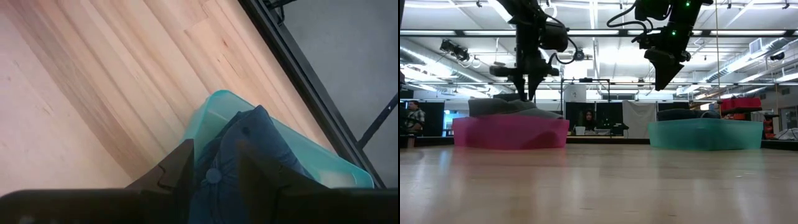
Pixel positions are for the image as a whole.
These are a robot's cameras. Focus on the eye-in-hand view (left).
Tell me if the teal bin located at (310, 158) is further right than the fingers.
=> Yes
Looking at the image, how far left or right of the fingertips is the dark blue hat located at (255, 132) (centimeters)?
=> 4.2 centimeters to the right
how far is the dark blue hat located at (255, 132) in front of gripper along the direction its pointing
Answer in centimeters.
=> 7.1 centimeters
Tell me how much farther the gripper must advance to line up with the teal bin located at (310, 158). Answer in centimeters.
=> 14.3 centimeters
